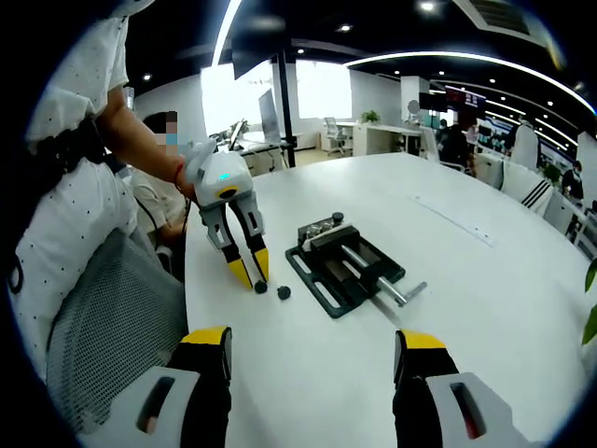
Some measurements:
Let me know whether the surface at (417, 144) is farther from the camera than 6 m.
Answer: No
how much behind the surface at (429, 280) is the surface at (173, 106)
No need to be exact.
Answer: The depth of the surface at (173, 106) minus the depth of the surface at (429, 280) comes out to 2.6 m.
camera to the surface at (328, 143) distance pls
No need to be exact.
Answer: The surface at (328, 143) is at a depth of 4.1 m.
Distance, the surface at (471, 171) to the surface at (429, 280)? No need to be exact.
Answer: A straight line from the surface at (471, 171) to the surface at (429, 280) would be 2.2 m long.
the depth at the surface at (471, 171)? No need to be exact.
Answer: From the viewpoint of this photo, the surface at (471, 171) is 1.5 m away.
